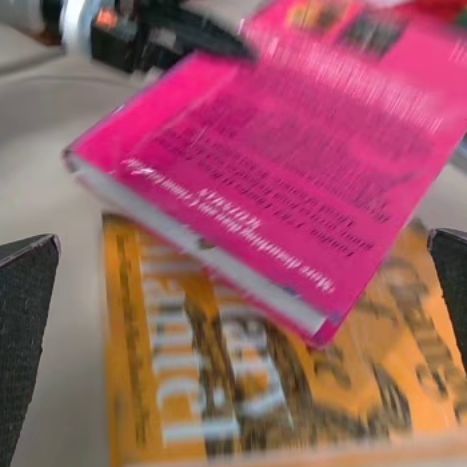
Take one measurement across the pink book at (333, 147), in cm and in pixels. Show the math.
Physical size ≈ 15.0 cm
Opposite edges: (198, 56), (415, 203)
Size in the image = √((415 − 198)² + (203 − 56)²) = 262 px
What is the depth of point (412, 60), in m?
0.322
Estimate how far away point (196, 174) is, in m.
0.270
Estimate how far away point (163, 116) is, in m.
0.291
